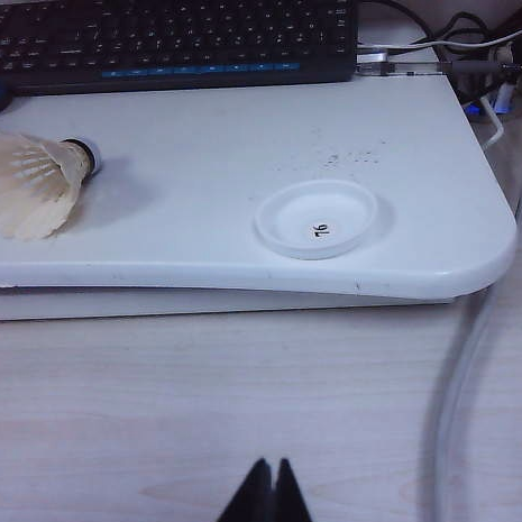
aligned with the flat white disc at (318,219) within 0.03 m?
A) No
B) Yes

A) No

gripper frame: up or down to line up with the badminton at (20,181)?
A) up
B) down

B) down

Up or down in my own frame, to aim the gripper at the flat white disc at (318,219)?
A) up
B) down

B) down

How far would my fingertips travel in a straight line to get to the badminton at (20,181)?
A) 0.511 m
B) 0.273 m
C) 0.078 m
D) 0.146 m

B) 0.273 m

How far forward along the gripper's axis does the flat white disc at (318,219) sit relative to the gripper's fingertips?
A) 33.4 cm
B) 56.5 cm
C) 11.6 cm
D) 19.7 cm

D) 19.7 cm

